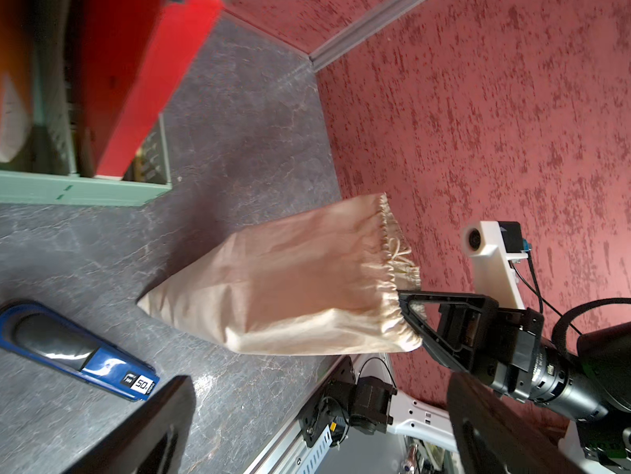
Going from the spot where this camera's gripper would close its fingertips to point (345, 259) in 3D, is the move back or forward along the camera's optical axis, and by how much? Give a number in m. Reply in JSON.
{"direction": "forward", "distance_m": 0.168}

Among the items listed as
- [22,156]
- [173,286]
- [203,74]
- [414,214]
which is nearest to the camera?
[22,156]

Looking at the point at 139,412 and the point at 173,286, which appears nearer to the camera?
the point at 139,412

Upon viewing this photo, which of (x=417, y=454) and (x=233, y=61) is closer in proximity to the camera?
(x=233, y=61)

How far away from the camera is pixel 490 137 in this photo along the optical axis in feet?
1.932

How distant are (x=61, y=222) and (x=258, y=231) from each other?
20.6cm

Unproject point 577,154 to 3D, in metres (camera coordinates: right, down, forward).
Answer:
(0.517, -0.153, 0.514)

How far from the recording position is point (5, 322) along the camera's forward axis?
0.226 meters

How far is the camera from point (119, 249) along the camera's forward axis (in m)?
0.328

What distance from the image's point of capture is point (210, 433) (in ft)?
1.267

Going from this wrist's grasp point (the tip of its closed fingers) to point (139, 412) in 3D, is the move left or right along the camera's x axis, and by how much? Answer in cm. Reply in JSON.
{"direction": "left", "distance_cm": 5.2}

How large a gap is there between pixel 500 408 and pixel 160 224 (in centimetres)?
40.1

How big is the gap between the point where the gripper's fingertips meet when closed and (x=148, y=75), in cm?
15.1

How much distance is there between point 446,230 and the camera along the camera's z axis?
683 mm

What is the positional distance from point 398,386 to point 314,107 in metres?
0.842

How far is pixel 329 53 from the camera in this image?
2.418ft

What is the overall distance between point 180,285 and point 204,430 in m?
0.205

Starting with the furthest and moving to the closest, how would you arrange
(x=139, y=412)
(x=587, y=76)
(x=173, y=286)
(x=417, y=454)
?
(x=417, y=454)
(x=587, y=76)
(x=173, y=286)
(x=139, y=412)

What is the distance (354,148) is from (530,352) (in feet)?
2.188

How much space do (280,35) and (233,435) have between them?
782 millimetres

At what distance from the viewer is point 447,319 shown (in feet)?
0.813

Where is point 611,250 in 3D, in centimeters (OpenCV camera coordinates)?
(58.7, 2.5, 51.4)

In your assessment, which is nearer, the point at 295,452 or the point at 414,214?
the point at 295,452

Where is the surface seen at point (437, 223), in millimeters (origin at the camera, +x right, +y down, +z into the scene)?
(319, -33, 692)

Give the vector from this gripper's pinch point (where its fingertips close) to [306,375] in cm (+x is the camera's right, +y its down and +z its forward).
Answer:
(-2.1, 22.0, 46.1)

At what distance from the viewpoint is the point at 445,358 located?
22.7 centimetres

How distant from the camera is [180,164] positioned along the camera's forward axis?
0.403 m
